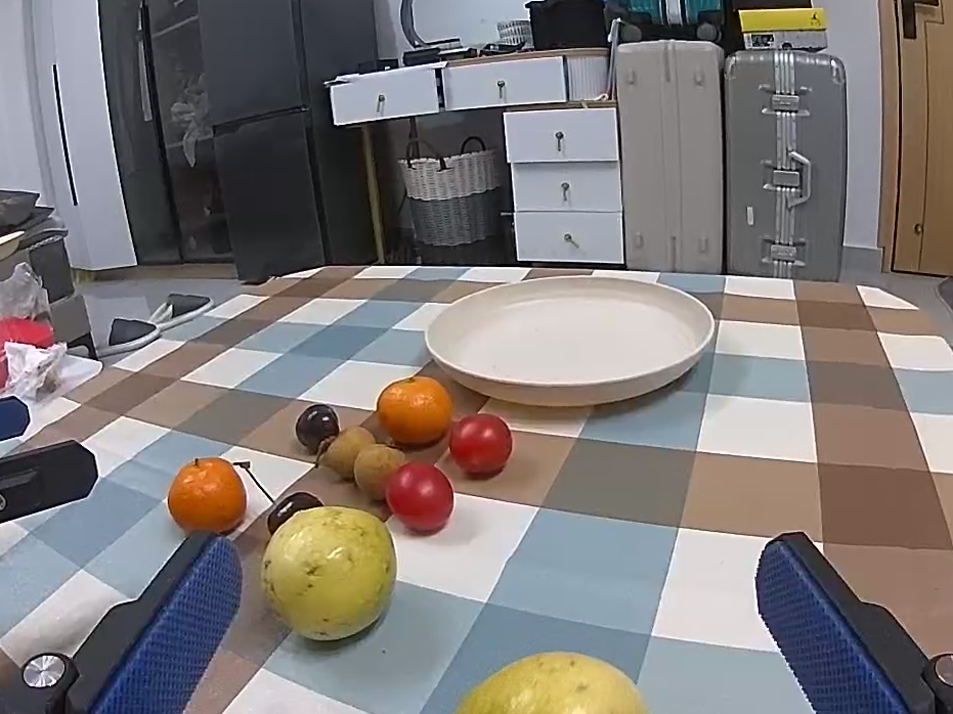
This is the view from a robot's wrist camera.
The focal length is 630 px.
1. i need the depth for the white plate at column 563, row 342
45.0 cm.
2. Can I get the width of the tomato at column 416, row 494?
About 3.1 cm.
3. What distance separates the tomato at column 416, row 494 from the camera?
About 26.6 cm.
